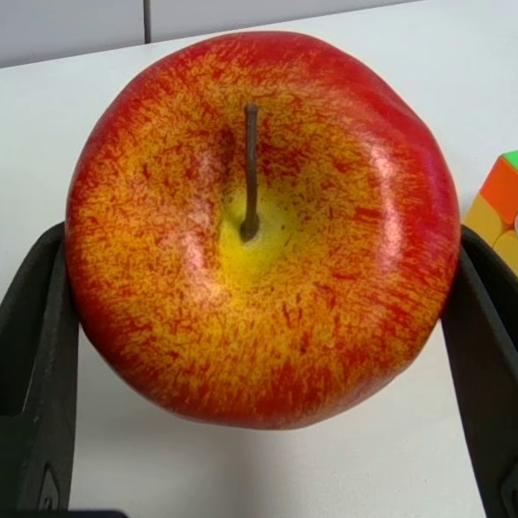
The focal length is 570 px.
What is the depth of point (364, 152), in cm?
9.1
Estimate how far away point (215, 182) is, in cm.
9.7
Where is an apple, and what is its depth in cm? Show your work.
Location: (256, 327)
Edges: (262, 31), (262, 427)
Apparent size = 427 − 31 = 396 px
Actual size ≈ 6.9 cm
Depth = focal length × actual size ÷ apparent size = 570 × 6.9 ÷ 396 = 9.9 cm
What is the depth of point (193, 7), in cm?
33.9
